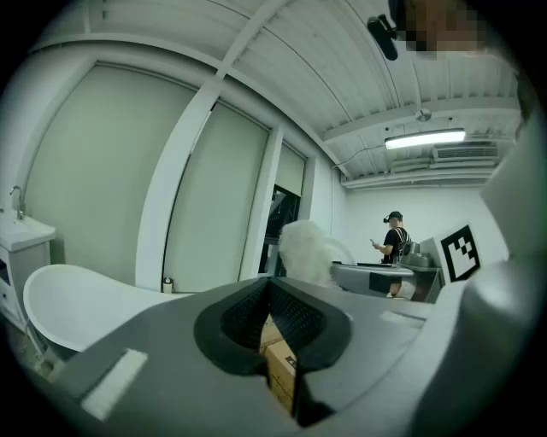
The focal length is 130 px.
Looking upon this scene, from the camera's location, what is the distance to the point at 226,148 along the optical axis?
1305 millimetres

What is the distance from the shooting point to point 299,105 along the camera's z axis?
5.003 ft

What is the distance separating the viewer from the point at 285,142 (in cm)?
190.6

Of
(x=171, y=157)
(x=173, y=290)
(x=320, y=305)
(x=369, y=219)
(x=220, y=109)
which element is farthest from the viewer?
(x=369, y=219)

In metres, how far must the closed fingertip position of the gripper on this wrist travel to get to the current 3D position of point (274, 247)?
2.064

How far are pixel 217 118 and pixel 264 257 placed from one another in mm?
2027

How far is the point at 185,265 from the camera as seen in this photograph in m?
1.050

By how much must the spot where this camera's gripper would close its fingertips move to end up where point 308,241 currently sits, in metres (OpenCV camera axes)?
(0.041, -0.020, 0.059)

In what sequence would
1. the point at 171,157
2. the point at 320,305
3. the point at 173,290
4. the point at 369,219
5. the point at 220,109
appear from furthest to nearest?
the point at 369,219
the point at 220,109
the point at 173,290
the point at 171,157
the point at 320,305

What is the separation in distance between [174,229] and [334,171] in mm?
3027

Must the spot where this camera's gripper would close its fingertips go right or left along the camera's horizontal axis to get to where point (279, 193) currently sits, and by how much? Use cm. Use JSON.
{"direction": "right", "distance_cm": 9.5}

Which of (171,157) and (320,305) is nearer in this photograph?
(320,305)

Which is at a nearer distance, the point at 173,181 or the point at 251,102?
the point at 173,181

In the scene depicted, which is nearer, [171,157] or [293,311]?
[293,311]

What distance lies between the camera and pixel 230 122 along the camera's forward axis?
1319mm

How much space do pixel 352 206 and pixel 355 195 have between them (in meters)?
0.282

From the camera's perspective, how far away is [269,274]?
207.1 cm

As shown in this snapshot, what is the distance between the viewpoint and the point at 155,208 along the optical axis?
2.574ft

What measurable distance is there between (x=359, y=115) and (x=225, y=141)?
1.967 m

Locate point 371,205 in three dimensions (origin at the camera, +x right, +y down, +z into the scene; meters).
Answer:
(2.302, -0.276, 2.575)

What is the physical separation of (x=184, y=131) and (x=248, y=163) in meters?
0.780

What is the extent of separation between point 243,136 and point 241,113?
35.6 centimetres

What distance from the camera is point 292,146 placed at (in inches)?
79.01

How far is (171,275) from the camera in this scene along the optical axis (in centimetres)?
96.3

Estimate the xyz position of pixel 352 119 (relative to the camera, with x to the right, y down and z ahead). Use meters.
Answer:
(1.229, -1.514, 1.509)

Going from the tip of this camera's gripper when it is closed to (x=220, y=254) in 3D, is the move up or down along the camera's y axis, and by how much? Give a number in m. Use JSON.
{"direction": "down", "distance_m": 0.344}

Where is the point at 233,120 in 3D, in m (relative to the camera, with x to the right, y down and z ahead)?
(-0.482, -1.197, 1.343)
